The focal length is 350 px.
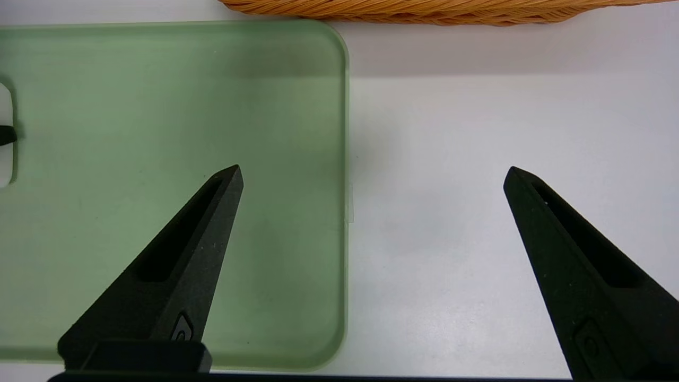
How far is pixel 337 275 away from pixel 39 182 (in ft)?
0.857

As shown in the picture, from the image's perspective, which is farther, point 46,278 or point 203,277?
point 46,278

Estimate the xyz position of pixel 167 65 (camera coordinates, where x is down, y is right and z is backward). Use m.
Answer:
(-0.111, -0.150, -0.294)

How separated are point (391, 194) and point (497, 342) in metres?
0.139

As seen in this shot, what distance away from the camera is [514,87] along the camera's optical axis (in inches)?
11.12

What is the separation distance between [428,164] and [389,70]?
3.38 inches

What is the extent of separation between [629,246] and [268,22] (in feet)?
1.124

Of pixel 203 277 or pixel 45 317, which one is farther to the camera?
pixel 45 317

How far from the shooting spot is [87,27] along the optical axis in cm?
29.8

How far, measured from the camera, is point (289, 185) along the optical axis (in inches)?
11.01

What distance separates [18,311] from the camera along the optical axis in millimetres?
277

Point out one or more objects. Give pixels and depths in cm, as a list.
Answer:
- tabletop (477, 132): 28.0 cm

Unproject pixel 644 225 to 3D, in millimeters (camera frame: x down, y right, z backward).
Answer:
(24, 235, -266)

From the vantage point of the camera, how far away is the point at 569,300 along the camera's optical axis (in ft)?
0.287

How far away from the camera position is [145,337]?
65 millimetres

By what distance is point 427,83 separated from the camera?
28.6cm

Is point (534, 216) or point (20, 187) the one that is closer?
point (534, 216)

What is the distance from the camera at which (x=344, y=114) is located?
284mm
